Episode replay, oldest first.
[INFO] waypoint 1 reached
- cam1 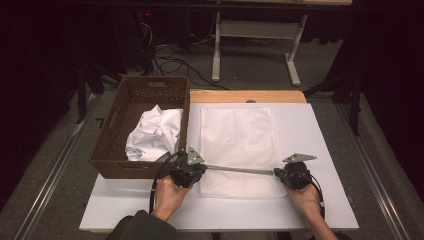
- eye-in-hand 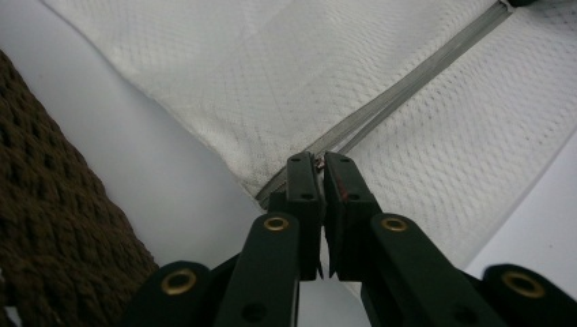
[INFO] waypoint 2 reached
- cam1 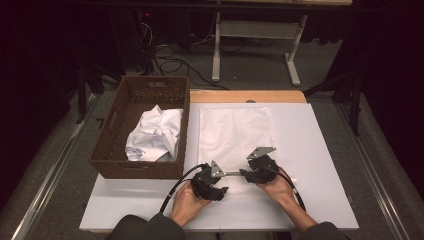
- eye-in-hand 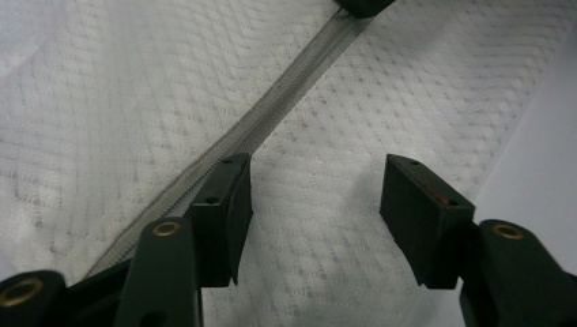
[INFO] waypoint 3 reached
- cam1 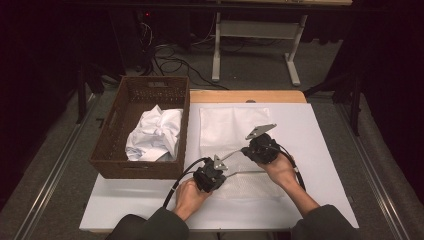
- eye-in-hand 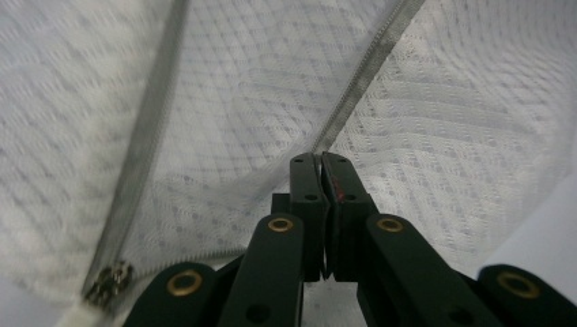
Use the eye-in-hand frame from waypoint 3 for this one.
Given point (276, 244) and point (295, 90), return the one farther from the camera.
point (295, 90)

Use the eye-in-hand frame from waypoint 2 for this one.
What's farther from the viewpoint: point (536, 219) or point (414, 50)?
point (414, 50)

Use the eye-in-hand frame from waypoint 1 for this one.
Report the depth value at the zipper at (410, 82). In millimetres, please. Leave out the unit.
189

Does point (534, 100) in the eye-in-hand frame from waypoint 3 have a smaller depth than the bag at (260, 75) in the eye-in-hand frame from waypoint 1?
yes

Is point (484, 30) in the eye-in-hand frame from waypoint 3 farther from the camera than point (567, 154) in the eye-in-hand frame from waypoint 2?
yes

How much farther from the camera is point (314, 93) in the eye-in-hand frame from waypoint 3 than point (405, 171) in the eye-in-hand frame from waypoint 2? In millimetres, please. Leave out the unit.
51

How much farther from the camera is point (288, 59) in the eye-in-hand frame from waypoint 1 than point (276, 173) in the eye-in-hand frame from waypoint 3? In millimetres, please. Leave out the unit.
89

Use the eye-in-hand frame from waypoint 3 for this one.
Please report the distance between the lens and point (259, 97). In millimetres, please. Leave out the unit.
135

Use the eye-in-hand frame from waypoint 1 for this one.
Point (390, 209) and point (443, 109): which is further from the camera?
point (443, 109)

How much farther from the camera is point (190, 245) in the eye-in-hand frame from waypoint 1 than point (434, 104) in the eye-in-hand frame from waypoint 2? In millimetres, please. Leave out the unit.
28

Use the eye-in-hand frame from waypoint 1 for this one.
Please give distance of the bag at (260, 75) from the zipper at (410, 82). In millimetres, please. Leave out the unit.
99

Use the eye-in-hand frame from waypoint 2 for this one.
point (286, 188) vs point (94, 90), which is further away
point (94, 90)

